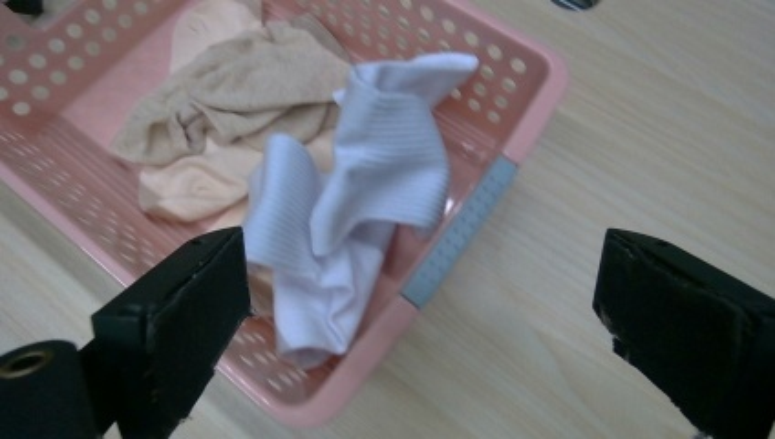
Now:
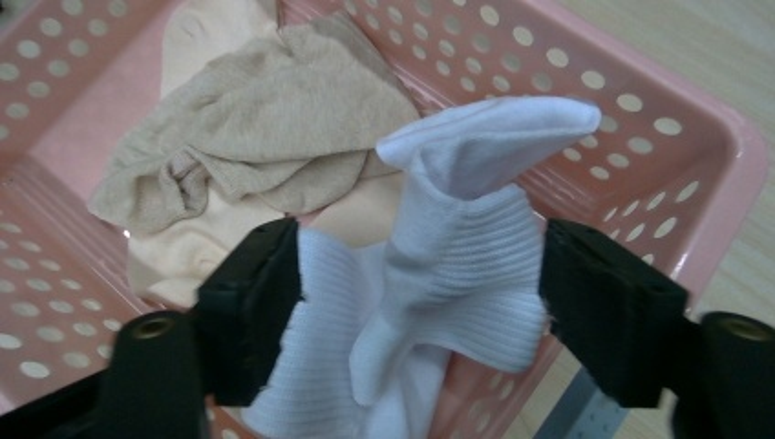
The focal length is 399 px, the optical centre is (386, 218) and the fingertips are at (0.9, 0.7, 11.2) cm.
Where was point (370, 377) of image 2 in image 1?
[324, 228]
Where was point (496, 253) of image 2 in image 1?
[406, 132]
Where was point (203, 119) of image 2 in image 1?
[206, 81]
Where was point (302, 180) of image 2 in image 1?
[278, 127]
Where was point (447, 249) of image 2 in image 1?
[371, 124]
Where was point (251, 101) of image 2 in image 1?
[242, 68]
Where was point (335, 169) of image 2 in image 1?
[303, 119]
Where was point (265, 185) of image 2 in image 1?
[251, 128]
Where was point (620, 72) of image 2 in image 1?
[485, 31]
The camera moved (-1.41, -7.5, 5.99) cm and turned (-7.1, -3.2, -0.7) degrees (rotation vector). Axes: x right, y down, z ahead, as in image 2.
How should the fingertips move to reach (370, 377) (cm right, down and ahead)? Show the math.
In image 1: (324, 228)
Lens distortion: small
Without the rotation = (324, 228) rotated by (7.1, 3.2, 0.7) degrees = (347, 178)
Parallax in y = 178 - 377 = -199 px
Pixels from centre = 178 - 218 = -40 px
Depth = (focal length × move down - pixels from centre × move ahead) / parallax = (399 × (-7.5) - (-40) × 5.99) / (-199) = (-2992.5 - (-239.6)) / (-199) = -2752.9 / (-199) = 13.8 cm
Right of the camera = (x - centre x) × depth / focal length = (370 - 386) × 13.8 / 399 = -0.6 cm
Down from the camera = (y - centre y) × depth / focal length = (377 - 218) × 13.8 / 399 = 5.5 cm
From the fingertips = (right, down, depth) - fingertips = (-0.6, 5.5, 13.8) - (0.9, 0.7, 11.2) = (-1.5, 4.8, 2.6) cm
Between the fingers? no
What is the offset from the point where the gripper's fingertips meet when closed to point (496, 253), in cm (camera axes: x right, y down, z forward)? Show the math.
In image 1: (406, 132)
Lens distortion: small
Without the rotation = (406, 132) rotated by (7.1, 3.2, 0.7) degrees = (431, 78)
Parallax in y = 78 - 253 = -175 px
Pixels from centre = 78 - 218 = -140 px
Depth = (focal length × move down - pixels from centre × move ahead) / parallax = (399 × (-7.5) - (-140) × 5.99) / (-175) = (-2992.5 - (-838.6)) / (-175) = -2153.9 / (-175) = 12.3 cm
Right of the camera = (x - centre x) × depth / focal length = (496 - 386) × 12.3 / 399 = 3.4 cm
Down from the camera = (y - centre y) × depth / focal length = (253 - 218) × 12.3 / 399 = 1.1 cm
From the fingertips = (right, down, depth) - fingertips = (3.4, 1.1, 12.3) - (0.9, 0.7, 11.2) = (2.5, 0.4, 1.1) cm
Between the fingers? maybe
